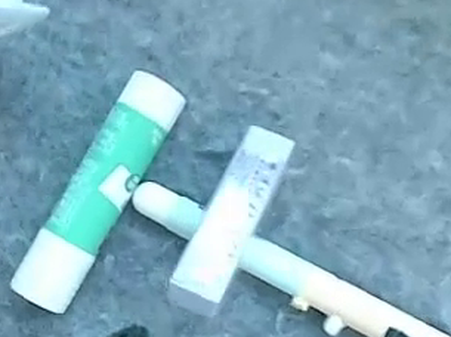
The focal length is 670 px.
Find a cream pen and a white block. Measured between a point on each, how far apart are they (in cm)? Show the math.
Cream pen: pixel (355, 317), depth ≈ 20.3 cm
White block: pixel (232, 220), depth ≈ 19.1 cm
Gap across the image ≈ 4.8 cm
Depth gap = 20.3 - 19.1 = 1.2 cm
Distance = sqrt(gap across the image^2 + depth gap^2) = sqrt(4.8^2 + 1.2^2) = 4.9 cm
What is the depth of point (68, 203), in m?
0.21
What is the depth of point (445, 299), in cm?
21.0
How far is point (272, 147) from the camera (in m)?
0.20
